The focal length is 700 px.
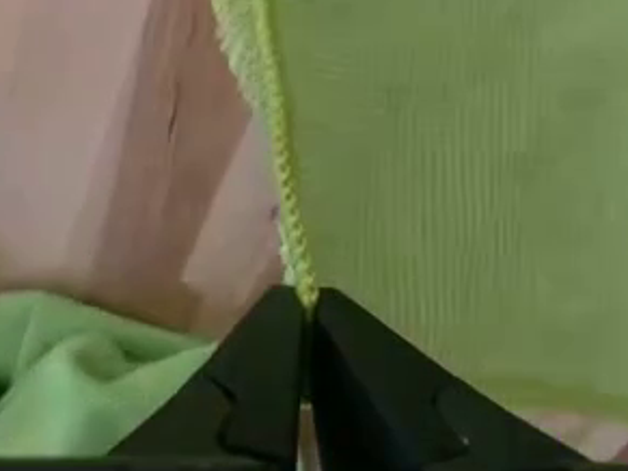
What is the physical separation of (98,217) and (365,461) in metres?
0.17

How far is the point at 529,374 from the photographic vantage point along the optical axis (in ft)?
0.60

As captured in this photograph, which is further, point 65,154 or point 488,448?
point 65,154

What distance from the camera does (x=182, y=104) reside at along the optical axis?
8.02 inches

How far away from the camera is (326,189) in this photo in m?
0.18

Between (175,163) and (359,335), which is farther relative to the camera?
(175,163)

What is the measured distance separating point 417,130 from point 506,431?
0.380 ft

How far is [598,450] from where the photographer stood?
18.6cm

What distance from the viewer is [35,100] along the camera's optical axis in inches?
8.78

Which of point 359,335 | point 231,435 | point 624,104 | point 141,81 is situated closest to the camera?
point 231,435

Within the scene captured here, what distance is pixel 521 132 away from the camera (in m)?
0.17

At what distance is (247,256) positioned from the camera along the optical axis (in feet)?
0.70

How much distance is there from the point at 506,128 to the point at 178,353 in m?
0.12

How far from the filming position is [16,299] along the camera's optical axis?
23.8 cm

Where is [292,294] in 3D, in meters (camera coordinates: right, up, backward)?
(-0.003, -0.008, -0.102)

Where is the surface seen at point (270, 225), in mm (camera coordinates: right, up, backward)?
(-13, 3, -207)

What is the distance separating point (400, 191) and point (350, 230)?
16 millimetres

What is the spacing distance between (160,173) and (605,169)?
125mm

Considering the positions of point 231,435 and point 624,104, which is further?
point 624,104

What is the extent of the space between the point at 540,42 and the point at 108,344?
0.491ft

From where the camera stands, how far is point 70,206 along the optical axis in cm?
23.3

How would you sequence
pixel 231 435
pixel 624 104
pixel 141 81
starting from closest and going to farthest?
pixel 231 435 → pixel 624 104 → pixel 141 81

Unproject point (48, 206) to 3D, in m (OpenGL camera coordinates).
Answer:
(-0.093, 0.010, -0.236)
